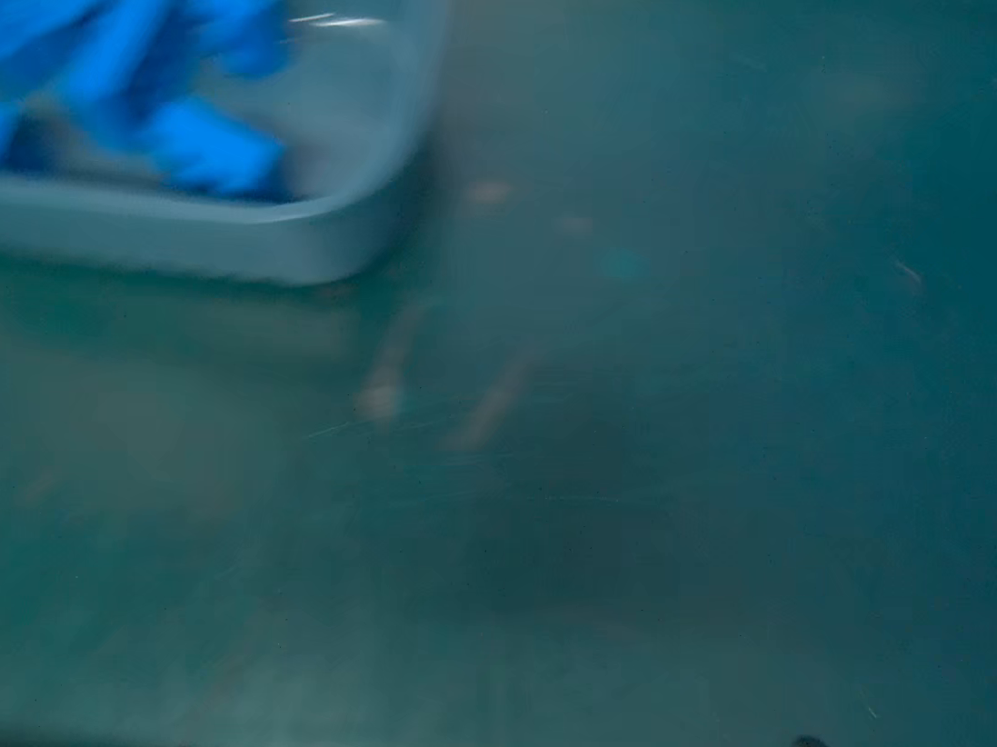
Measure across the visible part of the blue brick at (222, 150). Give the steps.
Actual size ≈ 5.4 cm
Edge pixels: (148, 135), (281, 163)
Apparent size = sqrt((281 - 148)^2 + (163 - 135)^2) = 136 px
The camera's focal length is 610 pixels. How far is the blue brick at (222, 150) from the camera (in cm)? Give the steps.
Distance from the camera = focal length * actual size / apparent size = 610 * 5.4 / 136 = 24.2 cm
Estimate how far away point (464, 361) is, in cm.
25.9
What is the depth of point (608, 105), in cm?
30.0
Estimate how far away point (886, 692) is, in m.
0.230
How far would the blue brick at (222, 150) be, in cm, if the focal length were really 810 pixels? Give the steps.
Distance from the camera = focal length * actual size / apparent size = 810 * 5.4 / 136 = 32.2 cm
